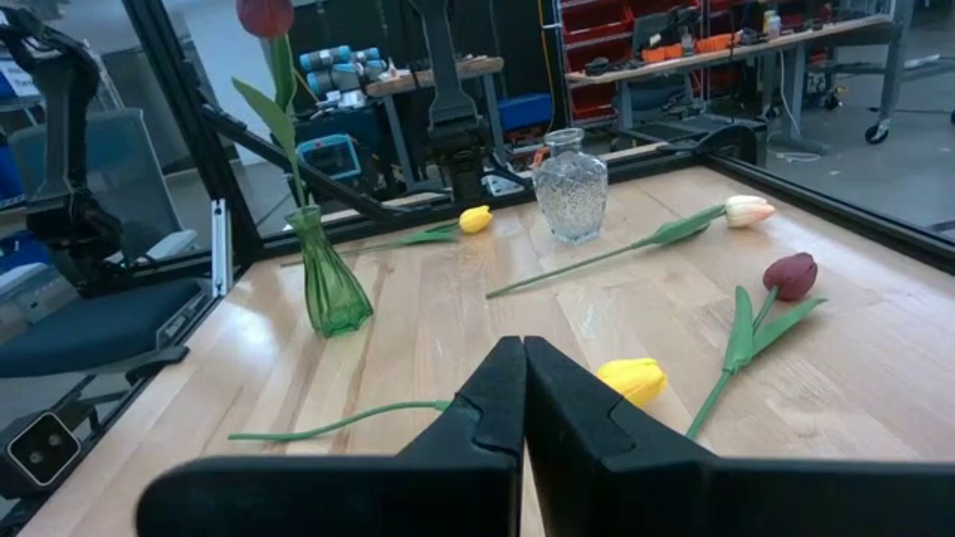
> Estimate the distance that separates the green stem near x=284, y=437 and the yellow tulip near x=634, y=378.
26.3 centimetres
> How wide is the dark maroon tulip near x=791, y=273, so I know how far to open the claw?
4.0 centimetres
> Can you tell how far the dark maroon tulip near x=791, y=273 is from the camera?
38.6 centimetres
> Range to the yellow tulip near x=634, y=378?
30.4 centimetres
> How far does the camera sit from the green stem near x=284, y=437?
36.7 centimetres
